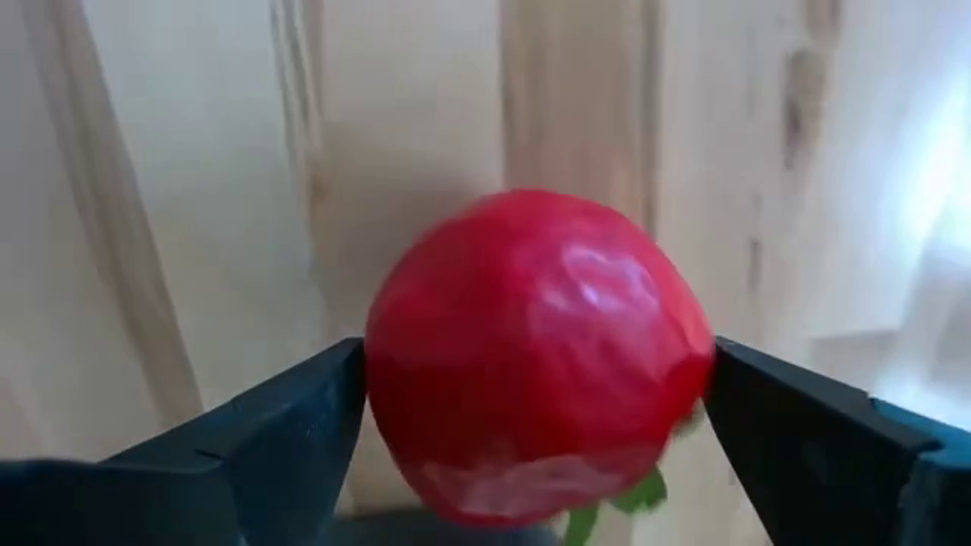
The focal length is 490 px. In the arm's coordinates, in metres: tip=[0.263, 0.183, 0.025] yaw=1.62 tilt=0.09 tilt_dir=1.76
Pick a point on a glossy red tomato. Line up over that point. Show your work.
Glossy red tomato: pixel (540, 346)
Where the gripper would land: (541, 359)
Error right in the image: about -0.005 m
Error up in the image: about 0.016 m
Image right, in the arm's axes = (cos(yaw), sin(yaw)) = (cos(1.62), sin(1.62)) = (-0.049, 0.999)
Image up, in the arm's axes = (-sin(yaw), cos(yaw)) = (-0.999, -0.049)
Move = error right * image right + error up * image up = -0.005 * (-0.049, 0.999) + 0.016 * (-0.999, -0.049) = (-0.016, -0.006) m
Goal = tip + move = (0.263, 0.183) + (-0.016, -0.006) = (0.247, 0.177) m
Distance to move = sqrt((-0.016)^2 + (-0.006)^2) = 0.017 m
Lined up before the move (within 0.02 m)? 0.017 < 0.02, so yes
